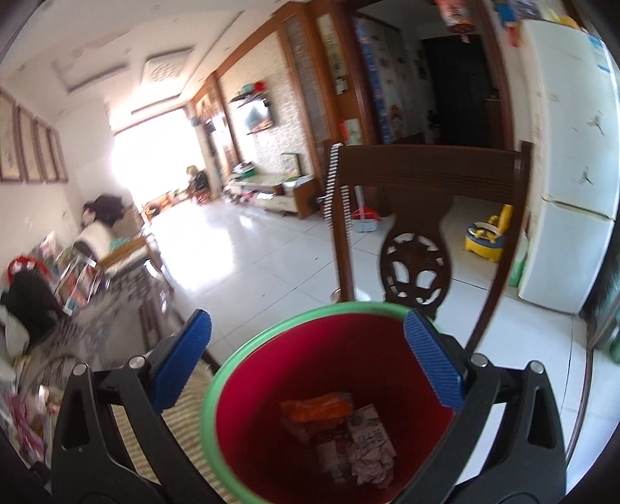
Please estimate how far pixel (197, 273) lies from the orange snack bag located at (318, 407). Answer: Around 2.16m
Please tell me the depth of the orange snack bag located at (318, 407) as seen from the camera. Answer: Around 0.28m
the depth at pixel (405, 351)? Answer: Around 0.24m
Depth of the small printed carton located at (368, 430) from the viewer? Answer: Around 0.27m
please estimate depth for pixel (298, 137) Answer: Around 2.56m
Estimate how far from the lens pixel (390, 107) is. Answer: Around 2.01m
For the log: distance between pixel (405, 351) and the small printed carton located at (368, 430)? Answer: Around 0.17m
